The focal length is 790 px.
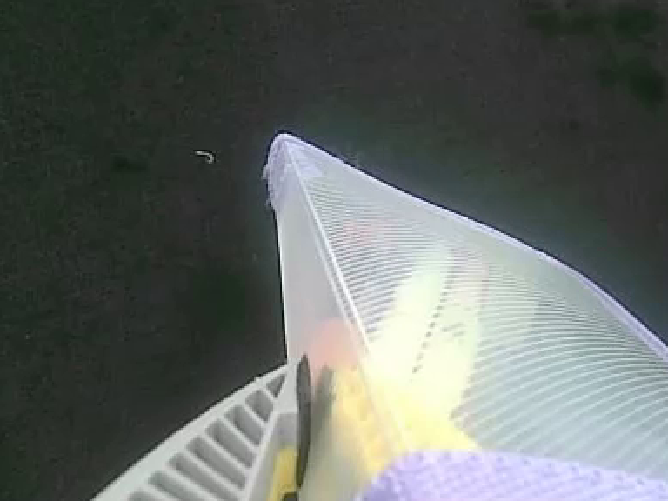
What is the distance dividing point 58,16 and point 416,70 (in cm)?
15.8

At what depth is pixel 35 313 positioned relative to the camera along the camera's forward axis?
0.31 metres

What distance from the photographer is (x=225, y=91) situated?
352 millimetres

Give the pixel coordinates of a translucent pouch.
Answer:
(554,364)

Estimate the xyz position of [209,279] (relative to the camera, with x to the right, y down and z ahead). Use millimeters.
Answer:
(-50, 12, 323)

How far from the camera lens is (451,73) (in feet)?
1.24

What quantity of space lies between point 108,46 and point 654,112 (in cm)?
26.2

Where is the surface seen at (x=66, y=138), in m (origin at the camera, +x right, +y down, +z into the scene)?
(-0.108, -0.045, 0.332)

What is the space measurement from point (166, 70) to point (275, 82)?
0.154 feet

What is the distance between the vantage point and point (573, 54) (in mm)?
395

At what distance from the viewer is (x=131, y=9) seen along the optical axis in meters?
0.36

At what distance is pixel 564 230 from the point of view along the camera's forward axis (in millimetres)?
358

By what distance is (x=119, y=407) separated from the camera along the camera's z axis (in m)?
0.30

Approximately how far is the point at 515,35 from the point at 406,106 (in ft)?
0.25

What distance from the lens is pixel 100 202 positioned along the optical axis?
326mm
